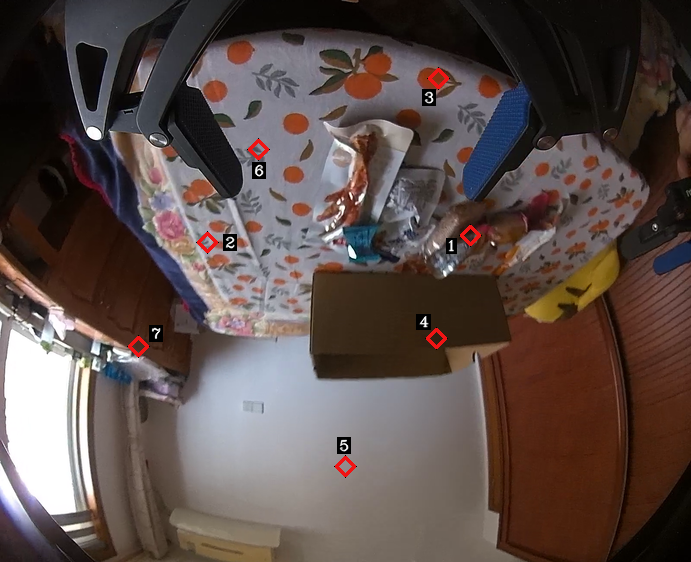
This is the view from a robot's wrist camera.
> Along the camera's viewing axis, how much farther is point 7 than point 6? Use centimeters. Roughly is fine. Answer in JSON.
{"estimate_cm": 96}
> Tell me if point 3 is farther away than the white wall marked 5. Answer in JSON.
{"estimate": false}
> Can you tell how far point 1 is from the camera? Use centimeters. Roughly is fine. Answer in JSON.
{"estimate_cm": 28}
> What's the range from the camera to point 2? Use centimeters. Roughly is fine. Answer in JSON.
{"estimate_cm": 32}
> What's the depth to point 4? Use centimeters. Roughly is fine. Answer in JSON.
{"estimate_cm": 34}
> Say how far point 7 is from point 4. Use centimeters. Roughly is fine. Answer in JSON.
{"estimate_cm": 166}
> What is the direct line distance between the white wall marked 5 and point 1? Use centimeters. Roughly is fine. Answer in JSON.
{"estimate_cm": 202}
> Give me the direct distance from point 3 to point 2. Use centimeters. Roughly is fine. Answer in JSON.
{"estimate_cm": 32}
